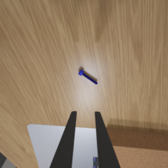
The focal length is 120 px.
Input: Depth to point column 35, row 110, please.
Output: approx. 29.1 cm
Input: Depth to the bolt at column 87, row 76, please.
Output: approx. 22.8 cm
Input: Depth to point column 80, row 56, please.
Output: approx. 21.6 cm
